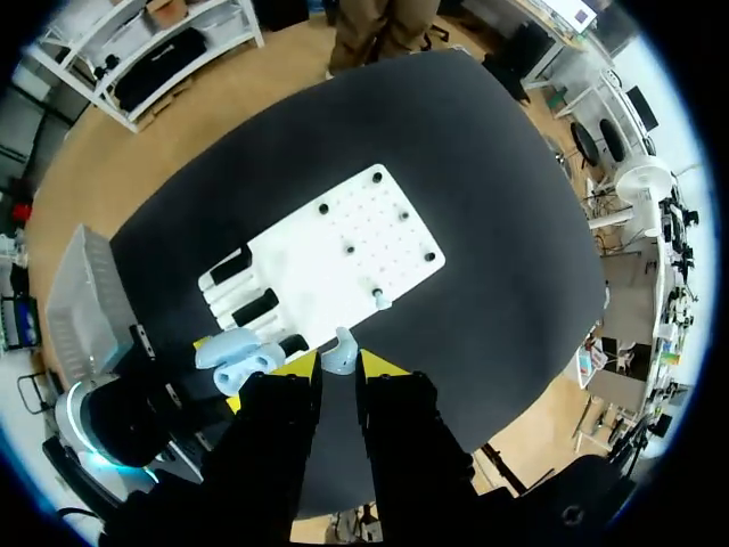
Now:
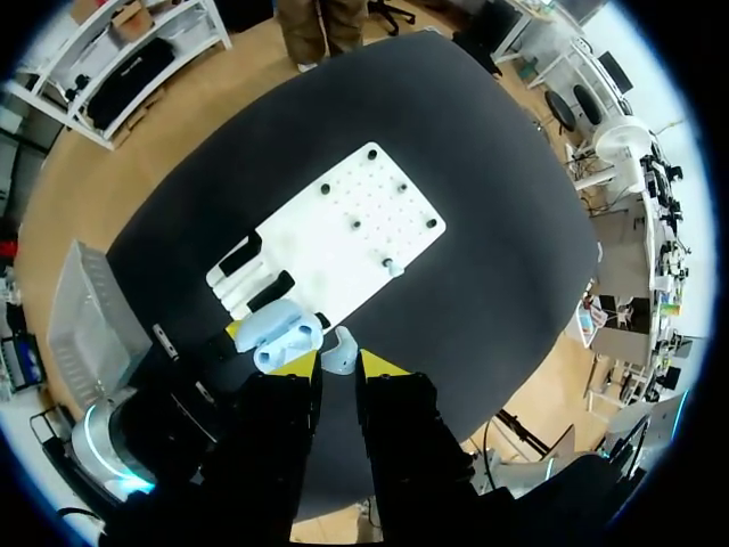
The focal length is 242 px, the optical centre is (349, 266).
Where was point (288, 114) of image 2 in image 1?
[298, 125]
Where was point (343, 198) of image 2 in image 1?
[341, 220]
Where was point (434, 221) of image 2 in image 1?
[433, 255]
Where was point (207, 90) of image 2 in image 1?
[234, 86]
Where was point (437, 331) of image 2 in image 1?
[422, 366]
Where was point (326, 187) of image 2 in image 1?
[324, 207]
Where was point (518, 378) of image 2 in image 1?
[502, 421]
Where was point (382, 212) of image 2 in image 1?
[379, 239]
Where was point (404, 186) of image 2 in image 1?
[407, 214]
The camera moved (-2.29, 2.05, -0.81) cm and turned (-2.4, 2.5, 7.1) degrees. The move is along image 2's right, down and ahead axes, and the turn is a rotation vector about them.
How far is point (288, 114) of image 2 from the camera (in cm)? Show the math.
Same point in image 1: (298, 125)
Lens distortion: too large to triangulate
Depth ≈ 30.5 cm
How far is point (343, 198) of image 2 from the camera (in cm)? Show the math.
Same point in image 1: (341, 220)
Lens distortion: small
Corrected for the turn = (341, 220) rotated by (2.4, -2.5, -7.1) degrees = (324, 211)
Shift in x = 324 - 343 = -19 px
Pixels from centre = 324 - 349 = -25 px
Depth = (focal length × move right - pixels from centre × move ahead) / shift = (242 × (-2.29) - (-25) × (-0.81)) / (-19) = (-554.18 - 20.25) / (-19) = -574.43 / (-19) = 30.2 cm
